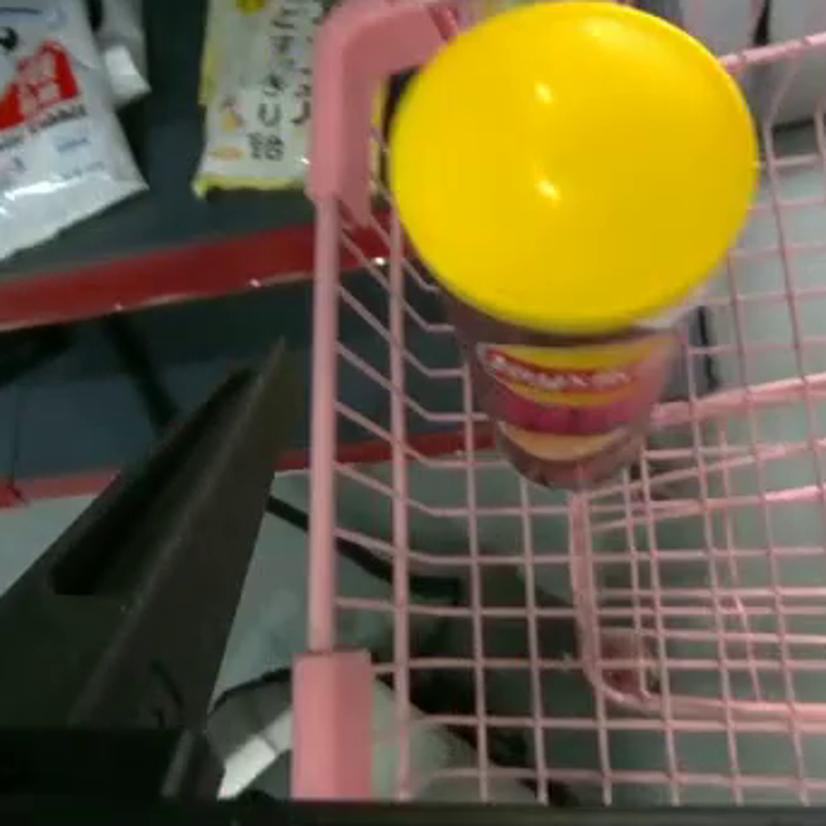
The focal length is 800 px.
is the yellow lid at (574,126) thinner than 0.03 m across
no
